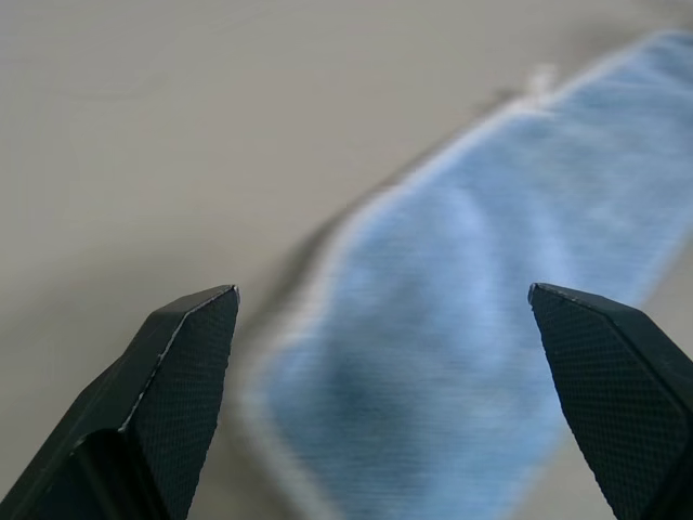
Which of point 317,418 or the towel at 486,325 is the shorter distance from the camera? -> point 317,418
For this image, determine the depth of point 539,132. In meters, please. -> roughly 0.232 m
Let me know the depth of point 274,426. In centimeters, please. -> roughly 13.3 cm
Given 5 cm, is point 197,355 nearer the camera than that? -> no
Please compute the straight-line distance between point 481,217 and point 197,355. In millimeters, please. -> roughly 152 mm
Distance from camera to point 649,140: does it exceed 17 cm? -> yes
